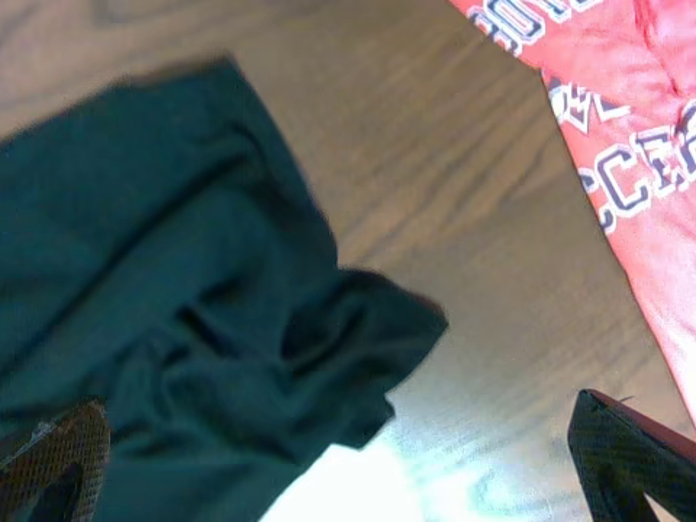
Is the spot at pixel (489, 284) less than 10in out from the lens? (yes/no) no
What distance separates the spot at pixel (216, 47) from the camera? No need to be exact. 13in
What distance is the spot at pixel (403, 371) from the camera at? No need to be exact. 14in
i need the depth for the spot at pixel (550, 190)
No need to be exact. 14in
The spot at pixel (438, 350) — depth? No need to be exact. 14in
